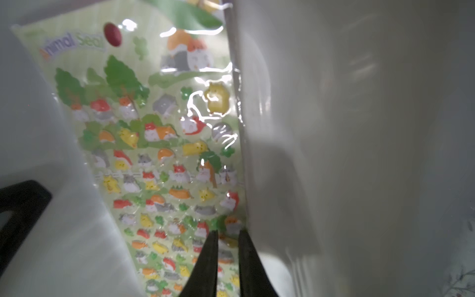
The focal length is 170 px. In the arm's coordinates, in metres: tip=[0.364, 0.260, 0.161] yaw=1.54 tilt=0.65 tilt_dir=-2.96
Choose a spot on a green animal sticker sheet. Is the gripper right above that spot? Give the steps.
Green animal sticker sheet: pixel (159, 143)
Where the gripper would land: (231, 240)
Offset right in the picture ≈ -0.028 m
Offset up in the picture ≈ 0.047 m
Picture right, in the arm's axes = (cos(yaw), sin(yaw)) = (cos(1.54), sin(1.54)) = (0.031, 1.000)
Picture up, in the arm's axes = (-sin(yaw), cos(yaw)) = (-1.000, 0.031)
Move = offset right * picture right + offset up * picture up = -0.028 * (0.031, 1.000) + 0.047 * (-1.000, 0.031) = (-0.048, -0.027) m
New position = tip + move = (0.364, 0.260) + (-0.048, -0.027) = (0.316, 0.233) m
Distance to move = sqrt((-0.048)^2 + (-0.027)^2) = 0.055 m
Lined up (within 0.02 m)? 0.055 >= 0.02, so no
